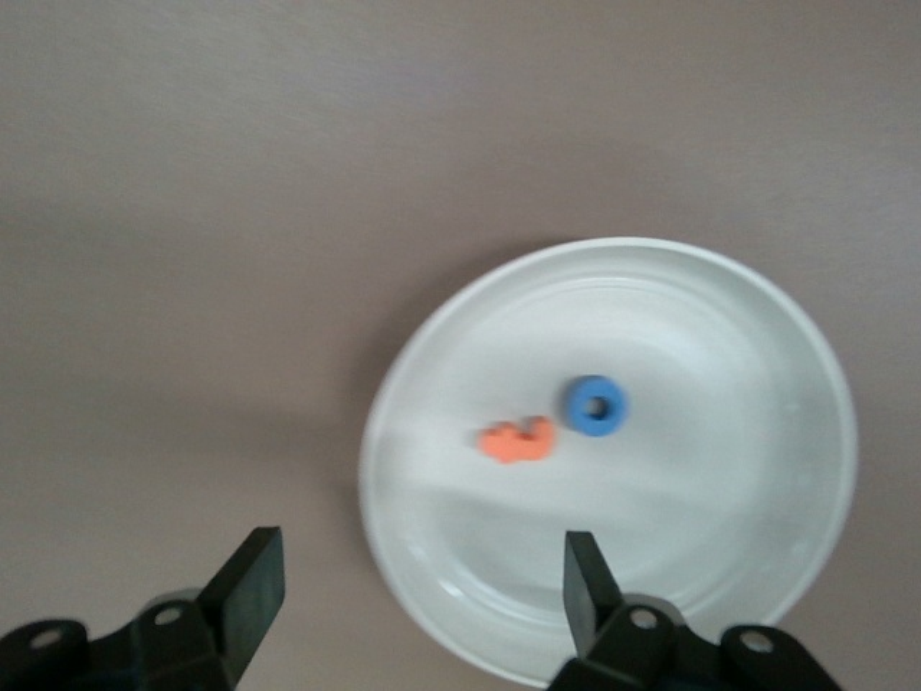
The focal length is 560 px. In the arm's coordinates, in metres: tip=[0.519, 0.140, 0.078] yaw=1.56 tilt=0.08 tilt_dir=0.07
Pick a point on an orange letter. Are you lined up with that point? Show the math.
Orange letter: pixel (515, 444)
Where the gripper would land: (435, 454)
Gap right in the image: about 0.034 m
Gap up in the image: about 0.004 m
Image right, in the arm's axes = (cos(yaw), sin(yaw)) = (cos(1.56), sin(1.56)) = (0.011, 1.000)
Image up, in the arm's axes = (-sin(yaw), cos(yaw)) = (-1.000, 0.011)
Move = gap right * image right + gap up * image up = 0.034 * (0.011, 1.000) + 0.004 * (-1.000, 0.011) = (-0.004, 0.034) m
New position = tip + move = (0.519, 0.140) + (-0.004, 0.034) = (0.515, 0.174) m
Distance to move = sqrt((-0.004)^2 + 0.034^2) = 0.034 m
Lined up (within 0.02 m)? 0.034 >= 0.02, so no
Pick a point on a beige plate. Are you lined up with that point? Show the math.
Beige plate: pixel (721, 330)
Where the gripper would land: (435, 454)
Gap right in the image: about 0.117 m
Gap up in the image: about 0.053 m
Image right, in the arm's axes = (cos(yaw), sin(yaw)) = (cos(1.56), sin(1.56)) = (0.011, 1.000)
Image up, in the arm's axes = (-sin(yaw), cos(yaw)) = (-1.000, 0.011)
Move = gap right * image right + gap up * image up = 0.117 * (0.011, 1.000) + 0.053 * (-1.000, 0.011) = (-0.052, 0.118) m
New position = tip + move = (0.519, 0.140) + (-0.052, 0.118) = (0.467, 0.258) m
Distance to move = sqrt((-0.052)^2 + 0.118^2) = 0.129 m
Lined up (within 0.02 m)? 0.129 >= 0.02, so no
